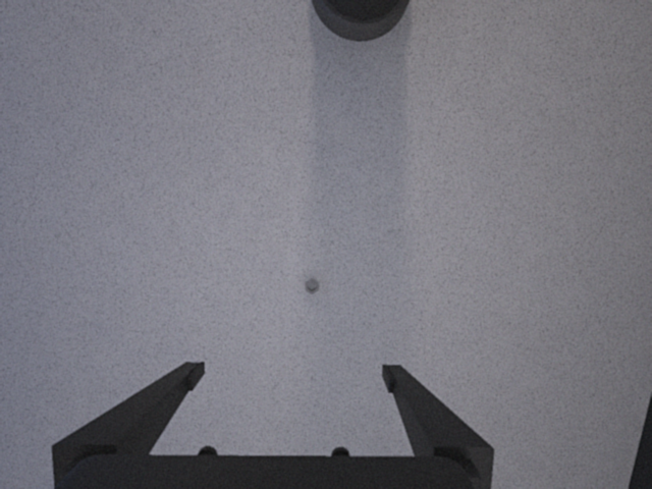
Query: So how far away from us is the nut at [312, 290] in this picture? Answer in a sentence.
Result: It's roughly 28cm from the lens.
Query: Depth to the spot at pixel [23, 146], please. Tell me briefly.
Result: 27cm from the camera.
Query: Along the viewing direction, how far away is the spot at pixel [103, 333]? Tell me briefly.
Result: 29cm from the camera.
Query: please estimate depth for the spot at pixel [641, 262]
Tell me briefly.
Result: Looks like 29cm.
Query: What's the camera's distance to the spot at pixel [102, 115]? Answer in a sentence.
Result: It's 27cm away.
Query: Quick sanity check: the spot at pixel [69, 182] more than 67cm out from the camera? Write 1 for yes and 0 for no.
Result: 0
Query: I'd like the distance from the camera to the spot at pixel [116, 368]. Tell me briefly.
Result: 29cm, roughly.
